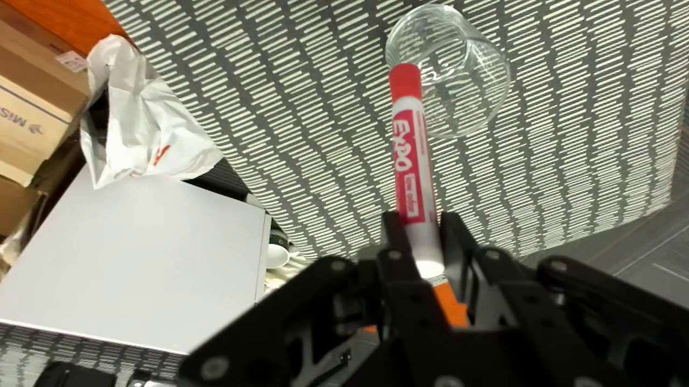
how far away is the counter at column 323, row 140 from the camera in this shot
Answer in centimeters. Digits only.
41.0

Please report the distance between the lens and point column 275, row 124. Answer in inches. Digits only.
15.5

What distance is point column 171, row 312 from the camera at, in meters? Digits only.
0.782

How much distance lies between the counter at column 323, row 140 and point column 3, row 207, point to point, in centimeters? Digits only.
76.2

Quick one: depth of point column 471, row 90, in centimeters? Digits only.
39.0

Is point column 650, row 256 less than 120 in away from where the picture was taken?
Yes.

